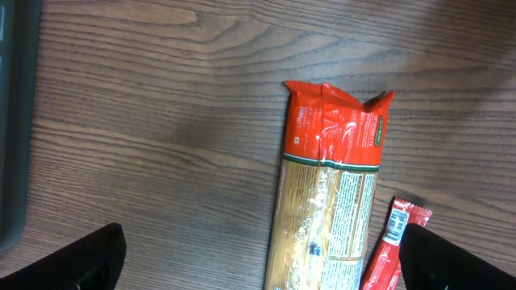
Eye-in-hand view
Operator: Treating the picture as a map oriented with north at the top, which is further south: the red stick sachet @ (x=382, y=275) or the long pasta packet @ (x=335, y=125)? Answer in JSON.
Robot: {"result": "the red stick sachet"}
Operator: Do you disagree or agree: the gripper isn't to the left of the red stick sachet @ (x=382, y=275) in the wrist camera image. Answer in JSON.
Robot: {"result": "disagree"}
